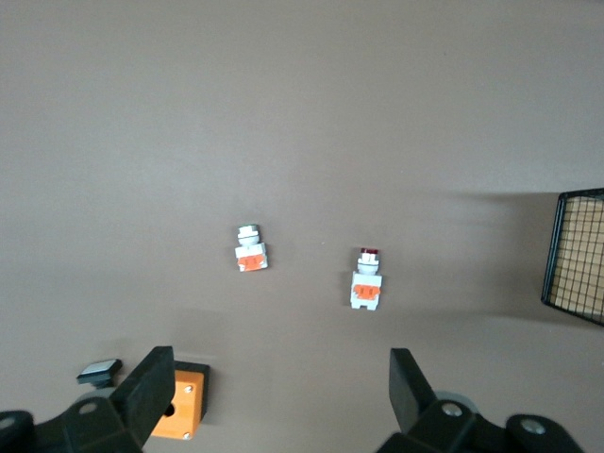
(1) What's the straight distance from the point at (490, 370) over to the point at (432, 17)? Give it in cm. A rough figure will do.
Solution: Roughly 50cm
(2) The point at (307, 210) closer than 90cm to the lens? Yes or no?
Solution: Yes
(3) What distance separates the point at (88, 40) from the camera? Give it in cm. A rough figure will do.
Solution: Roughly 52cm
(4) Is the point at (490, 370) in excess of 20cm from the lens? Yes or no?
Solution: Yes
(5) Estimate the distance that separates the point at (307, 210) and the point at (71, 176). Give it in cm. A rough figure will do.
Solution: Roughly 35cm
(6) Is the point at (156, 237) more than 30cm from where the picture was taken? Yes or no?
Solution: Yes
(7) How far is the point at (537, 98) from where the picture was taken? Give it in cm. A rough figure will do.
Solution: Roughly 50cm
(8) How far back from the lens is the point at (432, 17)? Give it in cm. A rough figure will do.
Solution: Roughly 50cm
